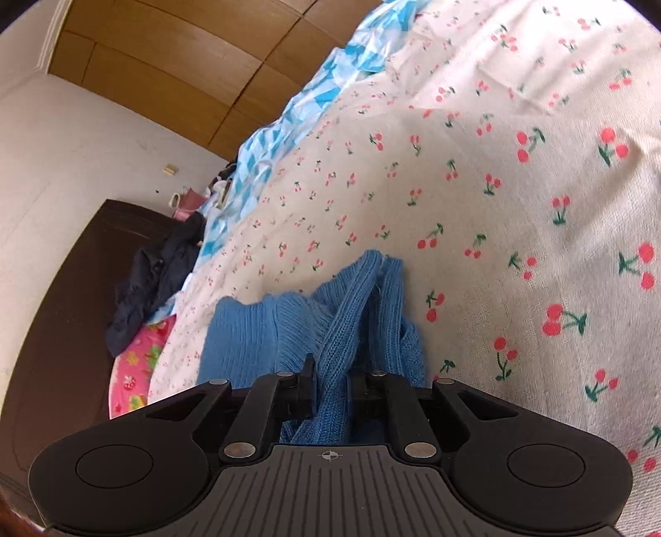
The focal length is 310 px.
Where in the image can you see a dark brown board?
(63, 313)

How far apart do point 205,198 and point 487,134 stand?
1835mm

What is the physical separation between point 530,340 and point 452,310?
0.142ft

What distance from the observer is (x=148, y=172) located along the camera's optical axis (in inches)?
65.88

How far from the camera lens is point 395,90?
0.319 metres

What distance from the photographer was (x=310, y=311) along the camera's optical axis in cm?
15.2

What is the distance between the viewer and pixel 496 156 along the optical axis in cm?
12.4

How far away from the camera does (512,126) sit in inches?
4.27

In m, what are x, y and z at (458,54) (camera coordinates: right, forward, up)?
(0.107, 0.188, 0.194)

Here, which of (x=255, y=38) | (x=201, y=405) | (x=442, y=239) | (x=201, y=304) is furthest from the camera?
(x=255, y=38)

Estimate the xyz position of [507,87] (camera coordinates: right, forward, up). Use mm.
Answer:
(116, 147, 131)

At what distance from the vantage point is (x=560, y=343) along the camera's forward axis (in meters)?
0.085

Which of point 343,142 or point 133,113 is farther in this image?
point 133,113

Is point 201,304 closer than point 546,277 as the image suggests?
No

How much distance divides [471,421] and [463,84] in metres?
0.243

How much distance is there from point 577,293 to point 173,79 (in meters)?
2.486

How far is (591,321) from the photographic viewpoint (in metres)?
0.076

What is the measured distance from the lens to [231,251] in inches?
22.83
